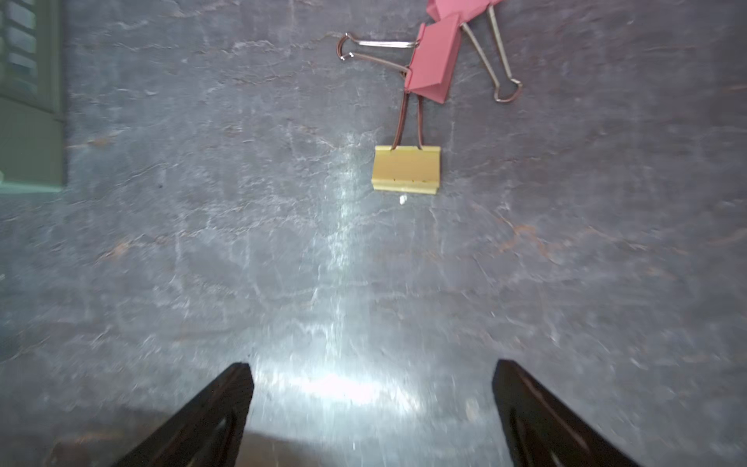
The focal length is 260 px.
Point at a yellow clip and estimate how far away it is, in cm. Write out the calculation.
Pixel: (406, 167)
Opposite edges: (373, 167), (440, 170)
Apparent size = √((440 - 373)² + (170 - 167)²) = 67 px
True size ≈ 5.0 cm
Distance from the camera = focal length × true size / apparent size = 260 × 5.0 / 67 = 19.4 cm
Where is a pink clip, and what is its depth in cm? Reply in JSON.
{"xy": [435, 60], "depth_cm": 19.5}
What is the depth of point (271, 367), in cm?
23.6
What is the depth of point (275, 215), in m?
0.23
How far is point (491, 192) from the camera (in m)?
0.21
